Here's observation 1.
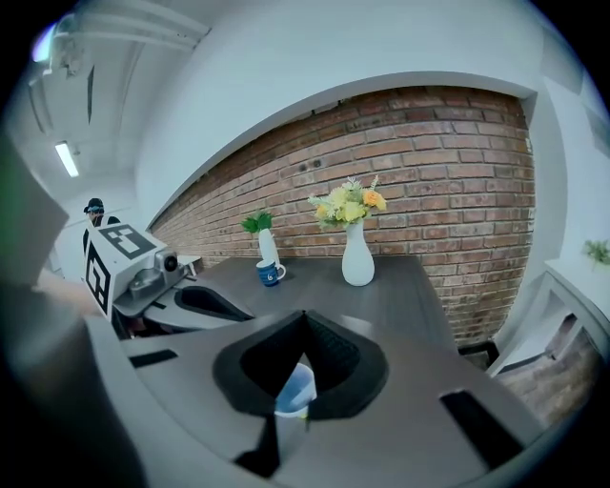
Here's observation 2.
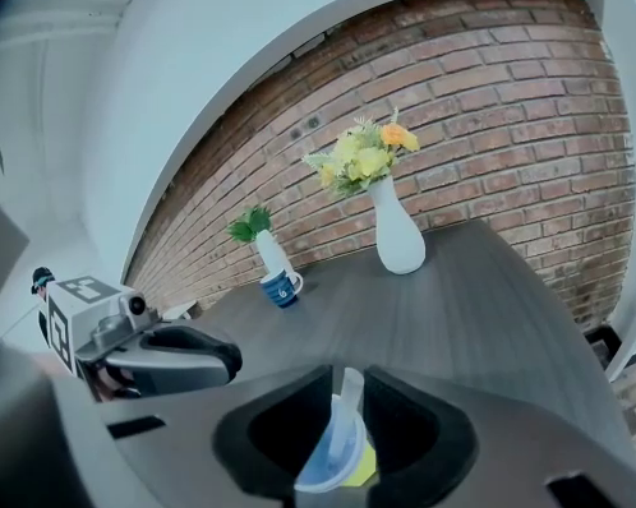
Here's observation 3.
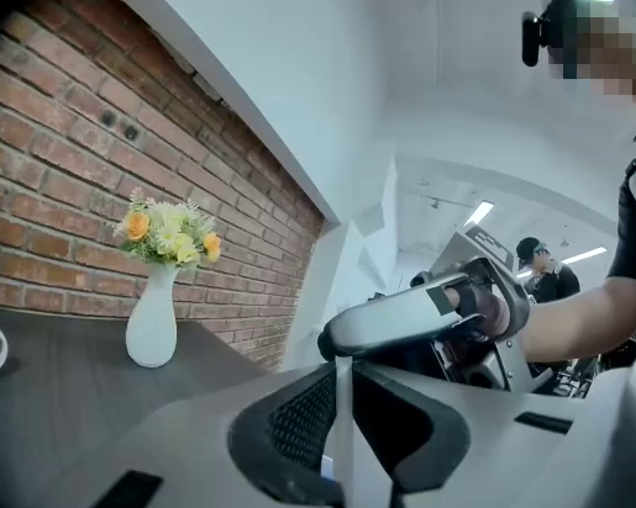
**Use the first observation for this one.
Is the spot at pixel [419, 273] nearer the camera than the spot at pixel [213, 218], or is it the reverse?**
the spot at pixel [419, 273]

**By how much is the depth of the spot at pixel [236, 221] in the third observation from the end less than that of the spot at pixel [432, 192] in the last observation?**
186.5 cm

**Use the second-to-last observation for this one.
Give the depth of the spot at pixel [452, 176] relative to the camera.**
45.3 cm

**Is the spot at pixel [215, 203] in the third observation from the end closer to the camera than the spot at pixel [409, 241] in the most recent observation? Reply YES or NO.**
YES

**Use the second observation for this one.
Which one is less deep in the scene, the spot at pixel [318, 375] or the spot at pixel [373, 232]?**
the spot at pixel [318, 375]

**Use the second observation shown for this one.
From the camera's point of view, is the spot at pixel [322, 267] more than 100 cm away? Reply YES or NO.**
NO

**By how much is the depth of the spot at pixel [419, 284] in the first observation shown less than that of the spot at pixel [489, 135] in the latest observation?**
65.8 cm

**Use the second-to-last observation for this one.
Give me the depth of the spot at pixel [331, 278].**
55.7 cm

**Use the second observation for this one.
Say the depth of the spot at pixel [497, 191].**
40.5 cm

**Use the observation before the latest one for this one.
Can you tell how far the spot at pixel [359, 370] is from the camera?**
23.0 cm

